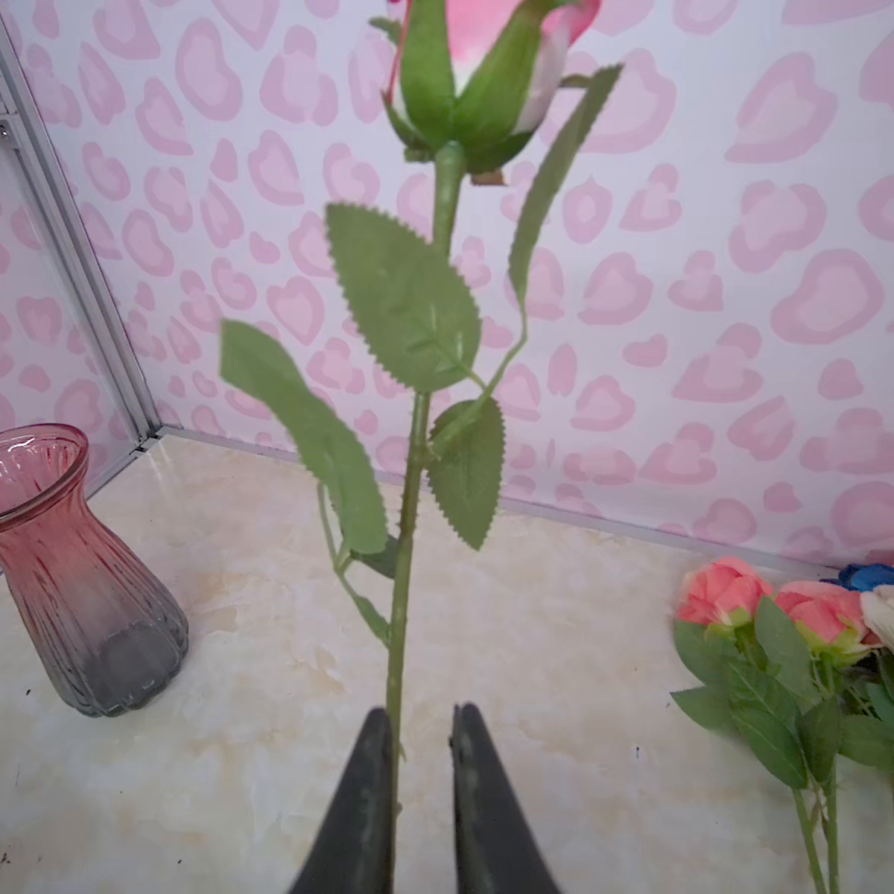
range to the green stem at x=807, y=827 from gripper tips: 37.7 centimeters
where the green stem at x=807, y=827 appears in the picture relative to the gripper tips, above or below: below
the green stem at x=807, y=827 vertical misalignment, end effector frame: down by 25.6 centimeters
